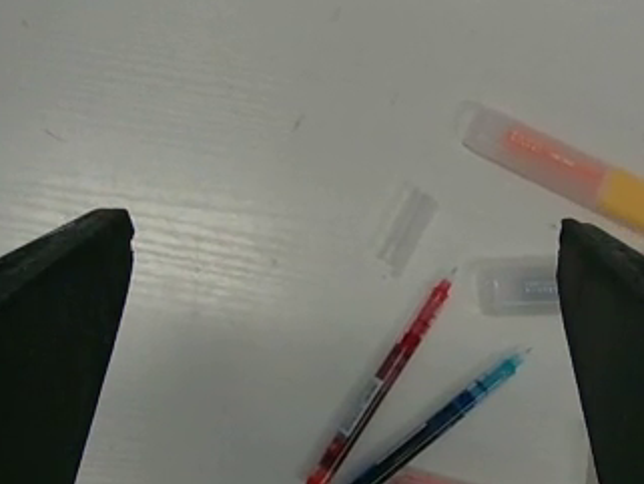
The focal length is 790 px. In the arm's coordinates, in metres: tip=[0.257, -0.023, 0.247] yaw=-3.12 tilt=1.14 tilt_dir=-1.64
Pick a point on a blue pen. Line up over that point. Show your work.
Blue pen: at (368, 480)
Spot straight below the gripper: (259, 301)
Error right in the image ~ 0.052 m
Error up in the image ~ -0.081 m
Image right, in the arm's axes = (cos(yaw), sin(yaw)) = (cos(-3.12), sin(-3.12)) = (-1.000, -0.022)
Image up, in the arm's axes = (-sin(yaw), cos(yaw)) = (0.022, -1.000)
Move = error right * image right + error up * image up = 0.052 * (-1.000, -0.022) + (-0.081) * (0.022, -1.000) = (-0.054, 0.080) m
New position = tip + move = (0.257, -0.023) + (-0.054, 0.080) = (0.203, 0.057) m
Length of the move = sqrt((-0.054)**2 + 0.080**2) = 0.097 m
Lined up before moving (within 0.02 m)? 0.097 >= 0.02, so no
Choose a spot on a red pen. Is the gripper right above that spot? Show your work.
Red pen: at (378, 388)
Spot straight below the gripper: (259, 301)
Error right in the image ~ 0.057 m
Error up in the image ~ -0.040 m
Image right, in the arm's axes = (cos(yaw), sin(yaw)) = (cos(-3.12), sin(-3.12)) = (-1.000, -0.022)
Image up, in the arm's axes = (-sin(yaw), cos(yaw)) = (0.022, -1.000)
Move = error right * image right + error up * image up = 0.057 * (-1.000, -0.022) + (-0.040) * (0.022, -1.000) = (-0.058, 0.039) m
New position = tip + move = (0.257, -0.023) + (-0.058, 0.039) = (0.199, 0.016) m
Length of the move = sqrt((-0.058)**2 + 0.039**2) = 0.070 m
Lined up (within 0.02 m)? 0.070 >= 0.02, so no
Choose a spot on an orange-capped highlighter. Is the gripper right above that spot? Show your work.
Orange-capped highlighter: at (600, 187)
Spot straight below the gripper: (259, 301)
Error right in the image ~ 0.169 m
Error up in the image ~ 0.058 m
Image right, in the arm's axes = (cos(yaw), sin(yaw)) = (cos(-3.12), sin(-3.12)) = (-1.000, -0.022)
Image up, in the arm's axes = (-sin(yaw), cos(yaw)) = (0.022, -1.000)
Move = error right * image right + error up * image up = 0.169 * (-1.000, -0.022) + 0.058 * (0.022, -1.000) = (-0.168, -0.062) m
New position = tip + move = (0.257, -0.023) + (-0.168, -0.062) = (0.089, -0.085) m
Length of the move = sqrt((-0.168)**2 + (-0.062)**2) = 0.179 m
Lined up (within 0.02 m)? 0.179 >= 0.02, so no
